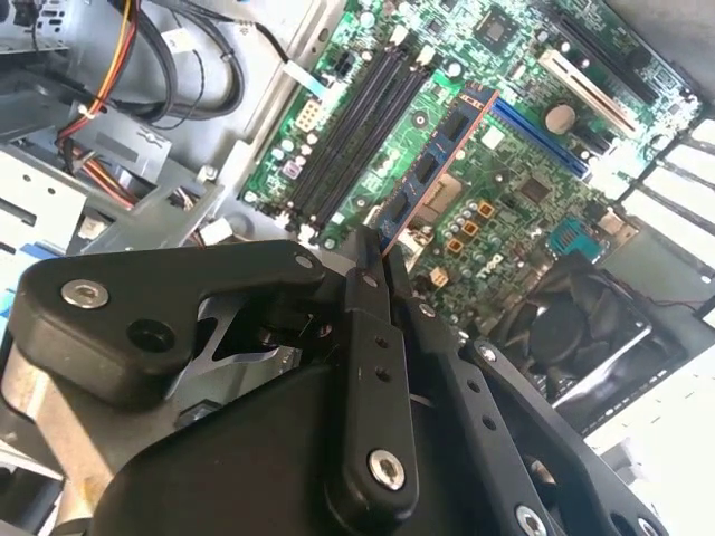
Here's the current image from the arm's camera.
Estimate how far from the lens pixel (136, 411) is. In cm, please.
About 6.7 cm.
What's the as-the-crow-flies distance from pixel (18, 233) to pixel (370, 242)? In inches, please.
About 6.4 in.
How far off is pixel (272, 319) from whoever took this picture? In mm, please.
About 107 mm.
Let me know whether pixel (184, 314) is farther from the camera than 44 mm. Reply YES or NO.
YES.
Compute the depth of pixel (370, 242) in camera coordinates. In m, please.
About 0.149 m.
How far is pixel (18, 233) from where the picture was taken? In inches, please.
About 7.7 in.
